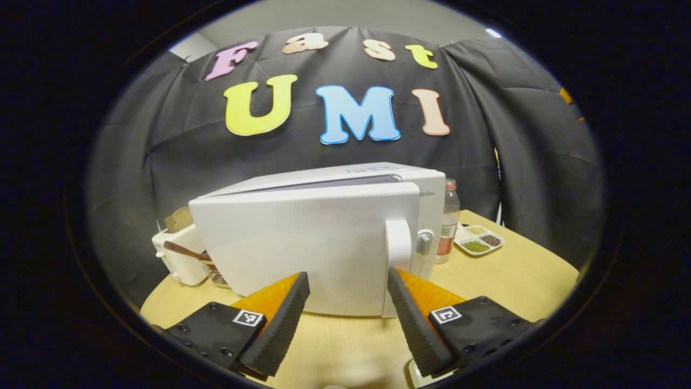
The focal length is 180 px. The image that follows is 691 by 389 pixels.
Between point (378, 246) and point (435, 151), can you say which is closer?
point (378, 246)

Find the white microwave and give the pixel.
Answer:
[345,178]

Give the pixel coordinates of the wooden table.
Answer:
(518, 275)

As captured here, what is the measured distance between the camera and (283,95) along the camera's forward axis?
59.5cm

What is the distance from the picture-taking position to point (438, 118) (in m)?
0.72

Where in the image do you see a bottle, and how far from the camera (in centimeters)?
[448,221], 33.2 centimeters

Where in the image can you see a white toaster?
[174,259]

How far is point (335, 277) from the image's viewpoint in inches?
7.71

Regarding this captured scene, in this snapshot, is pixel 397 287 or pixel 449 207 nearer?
pixel 397 287

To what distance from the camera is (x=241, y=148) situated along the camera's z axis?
0.60 m

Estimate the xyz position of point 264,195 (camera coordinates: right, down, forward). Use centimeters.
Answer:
(-8.8, -0.3, 17.6)

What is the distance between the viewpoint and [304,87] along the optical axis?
0.61 meters

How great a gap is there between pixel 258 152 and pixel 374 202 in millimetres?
634

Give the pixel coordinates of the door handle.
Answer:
(398, 246)

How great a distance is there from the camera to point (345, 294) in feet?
0.68

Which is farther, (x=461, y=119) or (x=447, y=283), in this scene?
(x=461, y=119)

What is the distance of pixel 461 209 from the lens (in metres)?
0.80

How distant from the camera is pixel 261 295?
0.09m

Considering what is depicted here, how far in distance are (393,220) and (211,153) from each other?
0.78 meters

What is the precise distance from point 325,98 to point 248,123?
0.35m

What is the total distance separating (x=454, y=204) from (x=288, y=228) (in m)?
0.34

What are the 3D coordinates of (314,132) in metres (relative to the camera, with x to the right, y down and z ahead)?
(-0.120, -0.303, 0.655)
